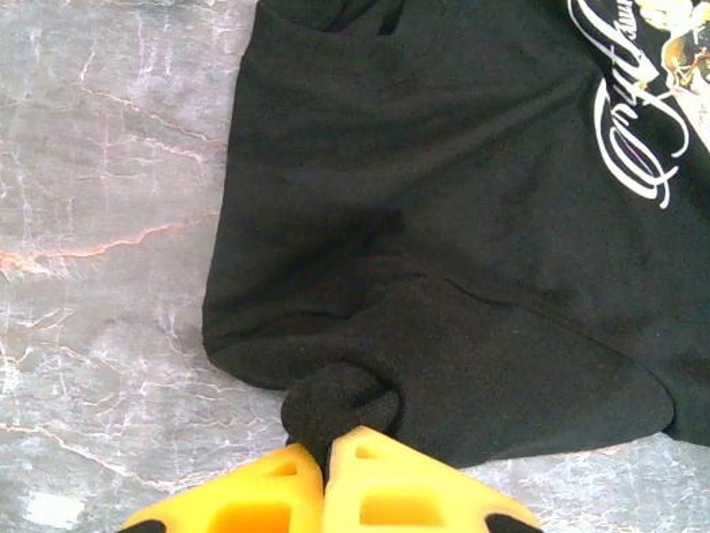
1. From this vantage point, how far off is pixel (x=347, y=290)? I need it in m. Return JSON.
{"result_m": 0.245}
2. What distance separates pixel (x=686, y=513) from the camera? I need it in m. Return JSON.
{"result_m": 0.286}
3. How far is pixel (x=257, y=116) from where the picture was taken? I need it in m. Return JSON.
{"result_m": 0.250}
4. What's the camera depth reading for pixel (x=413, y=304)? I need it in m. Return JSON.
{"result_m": 0.245}
